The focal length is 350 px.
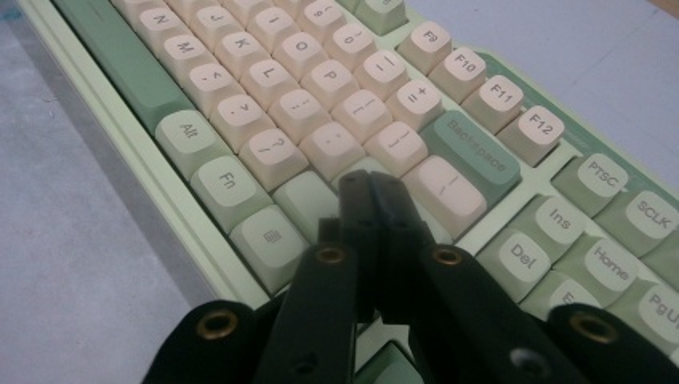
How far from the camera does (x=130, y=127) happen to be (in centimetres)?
12.1

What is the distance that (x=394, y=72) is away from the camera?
13.6cm

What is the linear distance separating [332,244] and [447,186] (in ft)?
0.190

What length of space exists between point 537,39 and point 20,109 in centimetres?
28.3

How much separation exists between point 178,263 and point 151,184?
29 millimetres

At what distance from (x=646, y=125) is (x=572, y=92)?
45 mm

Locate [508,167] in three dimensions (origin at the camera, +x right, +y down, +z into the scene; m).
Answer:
(0.059, -0.009, 0.121)

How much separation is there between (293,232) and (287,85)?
59 mm

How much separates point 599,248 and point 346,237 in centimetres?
8.7

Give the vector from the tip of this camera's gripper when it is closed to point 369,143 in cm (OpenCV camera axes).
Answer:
(0.2, -2.4, 1.3)

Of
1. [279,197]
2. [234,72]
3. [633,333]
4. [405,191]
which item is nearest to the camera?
[633,333]

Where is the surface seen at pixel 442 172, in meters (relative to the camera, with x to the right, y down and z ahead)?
(0.036, -0.007, 0.119)

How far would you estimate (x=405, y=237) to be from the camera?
0.075m

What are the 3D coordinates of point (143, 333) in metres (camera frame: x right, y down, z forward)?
(-0.062, 0.045, 0.109)

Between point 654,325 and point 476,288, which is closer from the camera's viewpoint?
point 476,288

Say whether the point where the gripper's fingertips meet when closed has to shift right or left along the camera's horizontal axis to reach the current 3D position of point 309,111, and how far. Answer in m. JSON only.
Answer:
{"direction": "left", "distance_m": 0.019}

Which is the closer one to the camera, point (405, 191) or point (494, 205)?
point (405, 191)

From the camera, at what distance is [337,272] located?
0.218 ft

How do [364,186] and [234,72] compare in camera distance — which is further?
[234,72]

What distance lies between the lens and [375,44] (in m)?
0.144

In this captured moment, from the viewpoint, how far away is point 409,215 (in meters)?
0.081

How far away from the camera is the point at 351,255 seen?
0.071 metres

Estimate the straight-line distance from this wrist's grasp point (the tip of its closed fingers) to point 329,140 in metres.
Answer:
0.028

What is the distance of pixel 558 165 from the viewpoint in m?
0.132

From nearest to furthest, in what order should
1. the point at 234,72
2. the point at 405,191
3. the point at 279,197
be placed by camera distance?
the point at 405,191, the point at 279,197, the point at 234,72

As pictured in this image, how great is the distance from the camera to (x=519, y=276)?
0.106m

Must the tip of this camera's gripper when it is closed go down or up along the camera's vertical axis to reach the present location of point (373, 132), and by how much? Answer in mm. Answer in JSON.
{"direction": "up", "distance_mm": 28}
